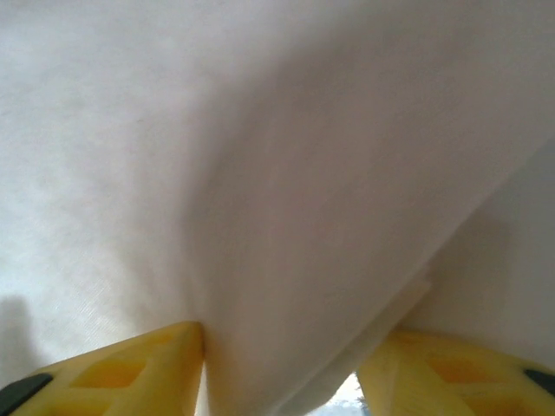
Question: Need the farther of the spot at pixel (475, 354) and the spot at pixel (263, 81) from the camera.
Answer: the spot at pixel (263, 81)

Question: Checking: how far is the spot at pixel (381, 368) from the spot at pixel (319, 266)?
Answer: 3 centimeters

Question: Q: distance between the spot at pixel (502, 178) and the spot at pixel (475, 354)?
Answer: 4 centimeters

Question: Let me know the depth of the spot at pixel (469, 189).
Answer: 7 centimeters

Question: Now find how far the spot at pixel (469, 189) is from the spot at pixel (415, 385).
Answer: 4 centimeters

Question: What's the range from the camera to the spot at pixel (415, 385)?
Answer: 6 centimeters

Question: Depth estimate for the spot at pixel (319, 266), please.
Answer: 9 centimeters

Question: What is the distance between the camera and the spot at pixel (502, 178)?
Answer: 7 centimeters

